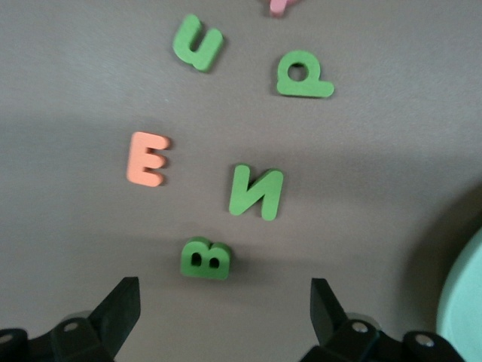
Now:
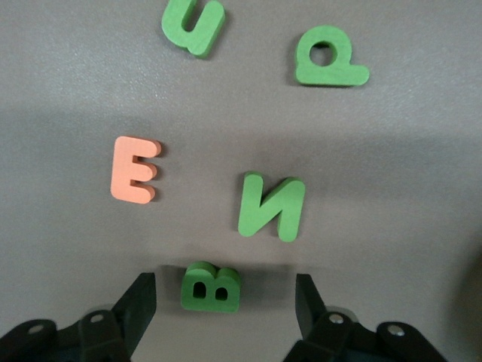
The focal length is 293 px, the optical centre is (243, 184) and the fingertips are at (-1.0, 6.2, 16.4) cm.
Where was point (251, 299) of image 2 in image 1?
[238, 269]
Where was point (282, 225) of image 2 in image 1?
[265, 206]
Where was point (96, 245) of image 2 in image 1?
[112, 221]
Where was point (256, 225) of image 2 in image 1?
[243, 206]
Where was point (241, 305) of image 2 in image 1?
[230, 273]
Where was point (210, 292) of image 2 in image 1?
[205, 261]
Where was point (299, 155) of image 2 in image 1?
[279, 151]
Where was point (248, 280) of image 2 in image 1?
[236, 253]
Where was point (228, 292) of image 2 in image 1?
[219, 261]
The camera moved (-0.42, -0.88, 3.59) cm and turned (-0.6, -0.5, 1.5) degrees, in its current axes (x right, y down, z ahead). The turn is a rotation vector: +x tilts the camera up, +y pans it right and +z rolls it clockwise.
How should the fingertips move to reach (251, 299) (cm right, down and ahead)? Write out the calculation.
In image 1: (238, 269)
Lens distortion: small
Corrected for the turn = (238, 269) rotated by (0.6, 0.5, -1.5) degrees = (243, 266)
Disparity in y = 266 - 299 = -33 px
Pixels from centre = 266 - 184 = 82 px
Depth = (focal length * move down - pixels from centre * move ahead) / disparity = (293 * (-0.88) - 82 * 3.59) / (-33) = (-257.84 - 294.38) / (-33) = -552.22 / (-33) = 16.7 cm
Right of the camera = (x - centre x) * depth / focal length = (251 - 243) * 16.7 / 293 = 0.5 cm
Down from the camera = (y - centre y) * depth / focal length = (299 - 184) * 16.7 / 293 = 6.6 cm
Offset = (right, down, depth) - fingertips = (0.5, 6.6, 16.7) - (-1.0, 6.2, 16.4) = (1.5, 0.4, 0.3) cm
Between the fingers? yes
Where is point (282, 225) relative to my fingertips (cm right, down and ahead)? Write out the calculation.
In image 1: (265, 206)
Lens distortion: small
Corrected for the turn = (265, 206) rotated by (0.6, 0.5, -1.5) degrees = (268, 202)
Disparity in y = 202 - 225 = -23 px
Pixels from centre = 202 - 184 = 18 px
Depth = (focal length * move down - pixels from centre * move ahead) / disparity = (293 * (-0.88) - 18 * 3.59) / (-23) = (-257.84 - 64.62) / (-23) = -322.46 / (-23) = 14.0 cm
Right of the camera = (x - centre x) * depth / focal length = (282 - 243) * 14.0 / 293 = 1.9 cm
Down from the camera = (y - centre y) * depth / focal length = (225 - 184) * 14.0 / 293 = 2.0 cm
Offset = (right, down, depth) - fingertips = (1.9, 2.0, 14.0) - (-1.0, 6.2, 16.4) = (2.9, -4.2, -2.4) cm
Between the fingers? no
